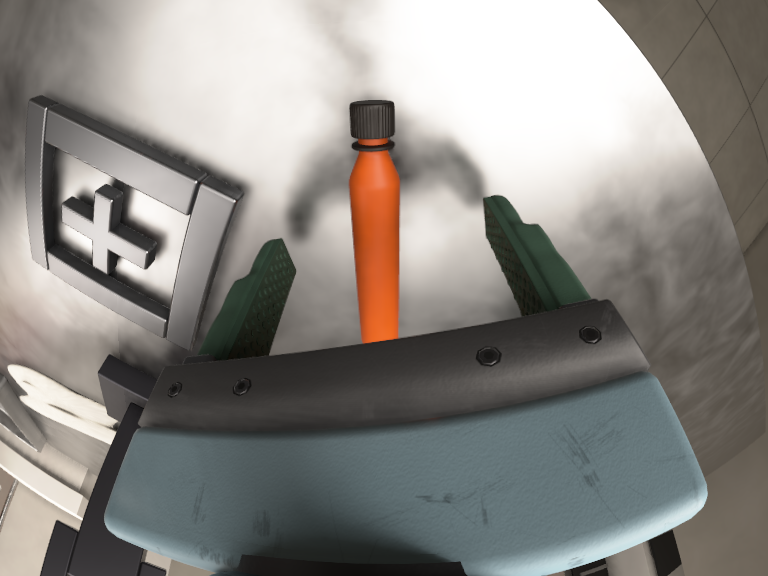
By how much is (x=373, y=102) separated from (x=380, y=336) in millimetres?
118

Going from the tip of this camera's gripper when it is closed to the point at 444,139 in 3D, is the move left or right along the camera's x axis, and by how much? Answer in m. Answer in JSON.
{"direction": "right", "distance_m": 0.027}

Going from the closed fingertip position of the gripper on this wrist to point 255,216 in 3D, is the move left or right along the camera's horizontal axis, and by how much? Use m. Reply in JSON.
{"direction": "left", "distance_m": 0.066}

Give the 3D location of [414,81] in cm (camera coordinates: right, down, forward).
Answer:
(1.3, -8.6, 12.4)

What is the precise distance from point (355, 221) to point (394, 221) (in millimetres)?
17

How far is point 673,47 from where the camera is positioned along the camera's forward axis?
679 mm

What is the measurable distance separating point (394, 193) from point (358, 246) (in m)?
0.030

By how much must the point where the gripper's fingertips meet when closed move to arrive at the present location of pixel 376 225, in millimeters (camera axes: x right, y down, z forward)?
(-3, -3, -8)

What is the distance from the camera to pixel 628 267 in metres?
0.180

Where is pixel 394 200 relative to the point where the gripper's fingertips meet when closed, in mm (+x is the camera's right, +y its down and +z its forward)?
(5, -13, -11)

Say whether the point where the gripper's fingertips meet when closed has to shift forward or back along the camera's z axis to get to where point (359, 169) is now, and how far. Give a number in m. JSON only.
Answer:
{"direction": "back", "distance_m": 0.019}

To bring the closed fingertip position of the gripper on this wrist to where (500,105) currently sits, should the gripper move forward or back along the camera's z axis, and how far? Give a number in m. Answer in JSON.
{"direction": "back", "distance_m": 0.022}

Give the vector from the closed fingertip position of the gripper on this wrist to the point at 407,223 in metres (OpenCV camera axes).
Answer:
(0.012, -0.008, 0.015)

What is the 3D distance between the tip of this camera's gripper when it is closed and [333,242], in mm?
34

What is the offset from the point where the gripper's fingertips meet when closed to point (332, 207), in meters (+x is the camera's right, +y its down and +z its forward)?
(-0.025, -0.015, 0.010)

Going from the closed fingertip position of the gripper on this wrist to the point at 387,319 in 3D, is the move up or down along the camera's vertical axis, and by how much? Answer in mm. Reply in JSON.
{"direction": "down", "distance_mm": 40}

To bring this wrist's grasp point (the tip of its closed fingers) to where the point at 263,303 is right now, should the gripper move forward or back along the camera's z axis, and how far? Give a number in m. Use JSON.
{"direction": "back", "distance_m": 0.027}

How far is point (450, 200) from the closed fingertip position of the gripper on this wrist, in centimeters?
3.8

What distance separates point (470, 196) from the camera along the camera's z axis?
15.7 centimetres

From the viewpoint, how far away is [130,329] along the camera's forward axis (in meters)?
0.218
